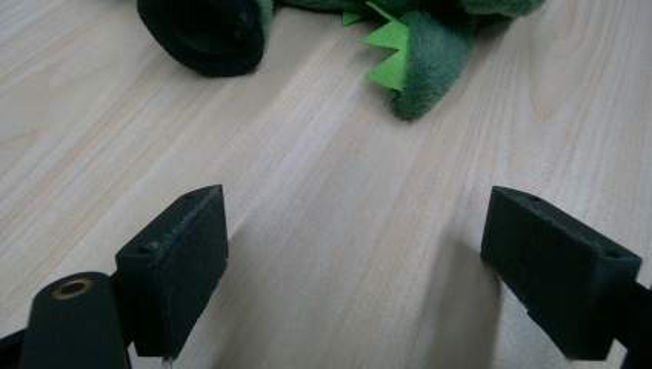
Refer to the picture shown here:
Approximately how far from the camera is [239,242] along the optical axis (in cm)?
10.6

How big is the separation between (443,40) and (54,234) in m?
0.148

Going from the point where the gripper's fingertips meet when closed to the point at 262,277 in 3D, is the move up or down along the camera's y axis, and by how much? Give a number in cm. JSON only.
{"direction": "down", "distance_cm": 2.1}

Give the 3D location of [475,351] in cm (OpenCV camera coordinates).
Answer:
(4.1, 4.6, 9.1)

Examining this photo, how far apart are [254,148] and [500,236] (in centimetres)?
8.4

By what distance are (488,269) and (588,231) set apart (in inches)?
1.63

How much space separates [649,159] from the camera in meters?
0.121

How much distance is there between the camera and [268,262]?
0.103 meters

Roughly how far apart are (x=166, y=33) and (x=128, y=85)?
0.030 m

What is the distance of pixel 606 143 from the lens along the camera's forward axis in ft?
0.408

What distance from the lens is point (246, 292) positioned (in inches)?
3.87

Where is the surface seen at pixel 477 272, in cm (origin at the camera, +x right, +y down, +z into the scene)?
(4.6, 2.7, 10.2)

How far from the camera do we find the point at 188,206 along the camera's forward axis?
7.5 cm

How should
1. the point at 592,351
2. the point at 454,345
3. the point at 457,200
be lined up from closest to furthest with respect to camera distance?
the point at 592,351, the point at 454,345, the point at 457,200

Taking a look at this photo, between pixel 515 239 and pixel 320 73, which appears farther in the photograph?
pixel 320 73

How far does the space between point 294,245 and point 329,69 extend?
7.8 centimetres

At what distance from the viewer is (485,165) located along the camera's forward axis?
120mm

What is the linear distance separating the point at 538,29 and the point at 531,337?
0.451 ft

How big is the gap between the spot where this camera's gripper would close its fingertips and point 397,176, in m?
0.019

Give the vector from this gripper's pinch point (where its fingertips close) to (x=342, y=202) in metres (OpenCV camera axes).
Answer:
(-0.004, -0.002, -0.001)

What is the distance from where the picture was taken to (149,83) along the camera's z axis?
0.449 ft

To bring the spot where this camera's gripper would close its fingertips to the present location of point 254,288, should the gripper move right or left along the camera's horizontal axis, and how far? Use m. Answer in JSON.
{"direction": "left", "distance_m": 0.031}

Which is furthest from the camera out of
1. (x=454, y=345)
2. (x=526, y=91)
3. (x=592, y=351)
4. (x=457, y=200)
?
(x=526, y=91)

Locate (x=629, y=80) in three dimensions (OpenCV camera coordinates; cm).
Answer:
(12.8, -4.4, 13.9)

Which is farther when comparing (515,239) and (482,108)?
(482,108)

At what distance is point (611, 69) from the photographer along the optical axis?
0.467 feet

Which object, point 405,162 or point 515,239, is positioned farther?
point 405,162
